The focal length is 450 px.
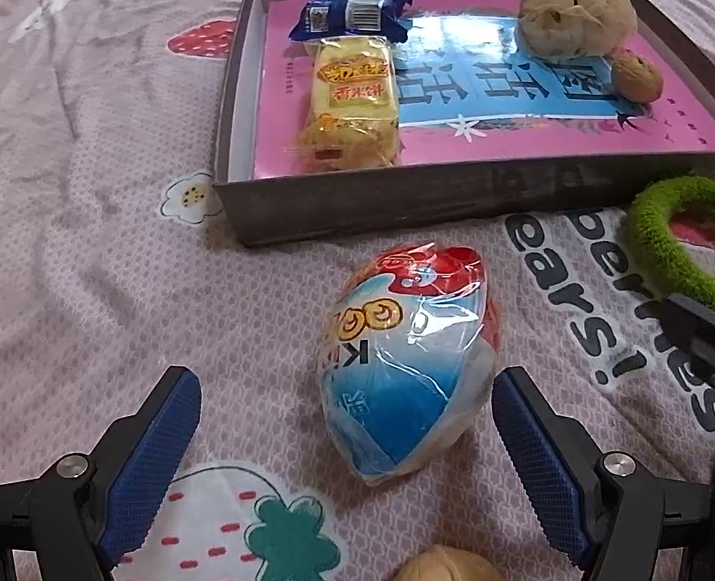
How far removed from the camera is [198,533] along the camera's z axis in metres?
0.12

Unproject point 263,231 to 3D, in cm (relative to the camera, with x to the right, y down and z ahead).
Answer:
(-3.8, -2.3, 17.7)

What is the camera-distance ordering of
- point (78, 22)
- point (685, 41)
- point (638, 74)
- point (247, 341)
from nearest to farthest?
point (247, 341), point (638, 74), point (685, 41), point (78, 22)

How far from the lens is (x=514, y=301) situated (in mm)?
164

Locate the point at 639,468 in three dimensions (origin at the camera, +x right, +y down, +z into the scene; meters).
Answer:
(0.056, 0.037, 0.072)

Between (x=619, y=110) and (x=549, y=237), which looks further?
(x=619, y=110)

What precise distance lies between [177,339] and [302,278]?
0.05m

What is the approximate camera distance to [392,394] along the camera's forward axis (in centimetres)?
10.0

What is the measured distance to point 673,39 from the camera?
231 millimetres

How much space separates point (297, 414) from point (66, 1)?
490 mm

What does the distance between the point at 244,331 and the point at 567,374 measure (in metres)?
0.12

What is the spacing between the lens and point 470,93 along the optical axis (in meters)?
0.22

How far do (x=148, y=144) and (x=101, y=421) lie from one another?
147 millimetres

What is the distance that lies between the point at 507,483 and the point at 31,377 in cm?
17.6

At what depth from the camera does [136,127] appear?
0.22 metres

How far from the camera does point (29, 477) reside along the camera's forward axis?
12.2 cm

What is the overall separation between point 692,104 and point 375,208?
23.6cm

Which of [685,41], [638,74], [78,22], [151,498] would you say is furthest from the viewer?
[78,22]

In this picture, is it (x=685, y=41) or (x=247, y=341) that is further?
(x=685, y=41)

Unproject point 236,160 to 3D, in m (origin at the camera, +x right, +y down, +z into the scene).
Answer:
(-0.052, -0.055, 0.183)

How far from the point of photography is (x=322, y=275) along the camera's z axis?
172 millimetres

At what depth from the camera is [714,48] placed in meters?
0.26

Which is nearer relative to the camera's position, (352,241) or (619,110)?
(352,241)
